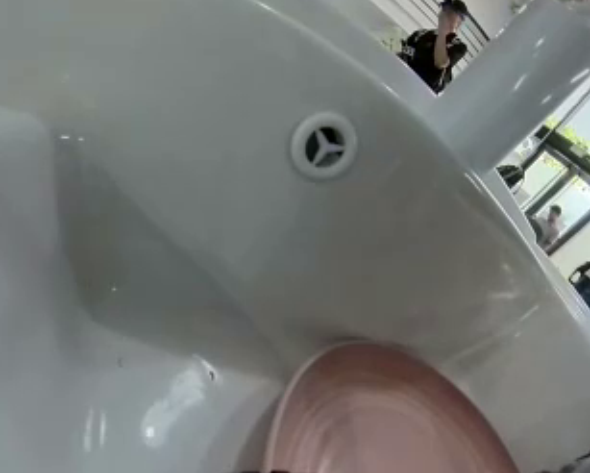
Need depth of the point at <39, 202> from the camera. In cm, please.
The camera is 8.0 cm from the point at <39, 202>.
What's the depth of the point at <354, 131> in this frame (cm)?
Its depth is about 12.4 cm.
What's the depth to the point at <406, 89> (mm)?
About 199 mm.
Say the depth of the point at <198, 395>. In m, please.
Maybe 0.123 m.
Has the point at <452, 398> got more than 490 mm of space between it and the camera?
no
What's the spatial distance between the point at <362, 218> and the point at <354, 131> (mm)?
Roughly 41 mm.
